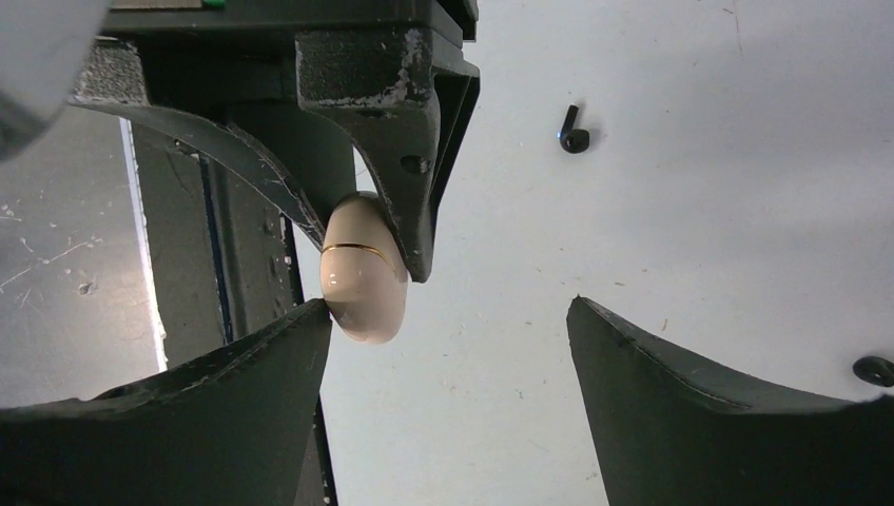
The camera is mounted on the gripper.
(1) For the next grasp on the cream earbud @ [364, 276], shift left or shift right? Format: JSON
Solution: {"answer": "left"}
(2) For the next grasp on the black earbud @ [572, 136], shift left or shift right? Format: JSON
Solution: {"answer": "right"}
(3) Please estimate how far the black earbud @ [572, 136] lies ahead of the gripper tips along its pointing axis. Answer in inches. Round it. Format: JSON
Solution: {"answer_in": 6}
